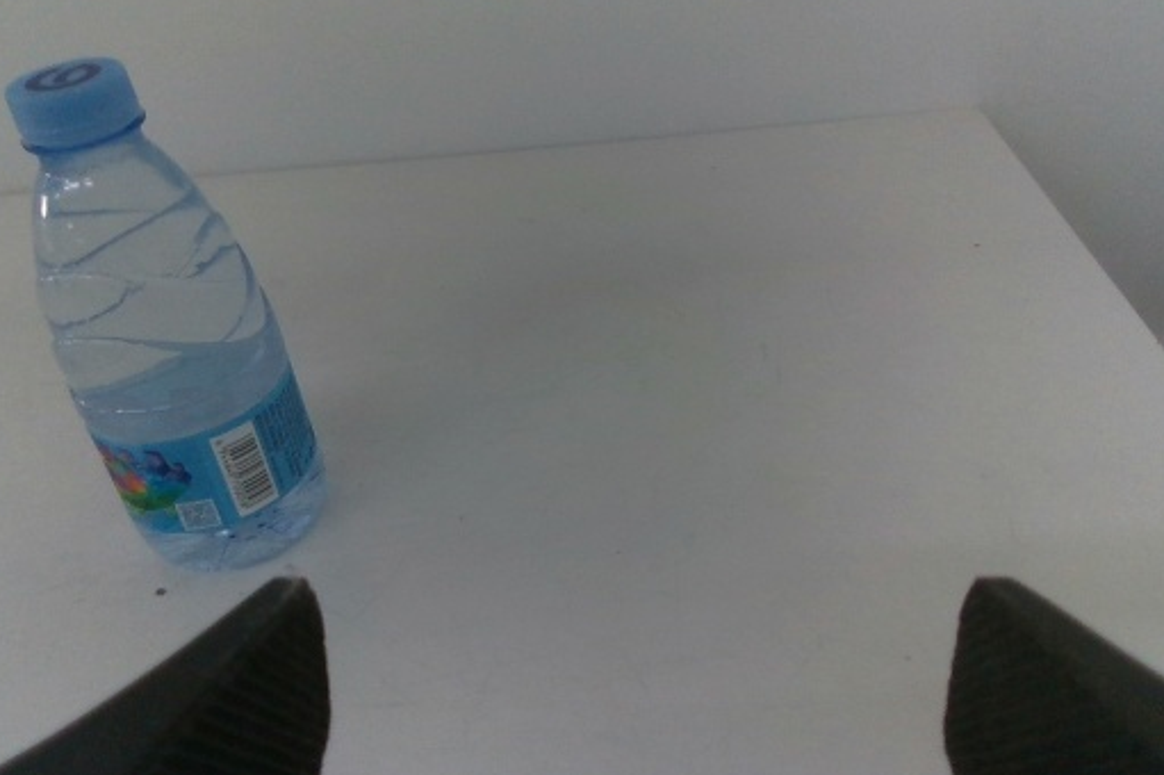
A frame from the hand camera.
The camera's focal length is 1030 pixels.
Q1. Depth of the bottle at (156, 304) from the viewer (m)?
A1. about 0.298 meters

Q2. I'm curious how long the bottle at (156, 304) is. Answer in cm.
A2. about 16.4 centimeters

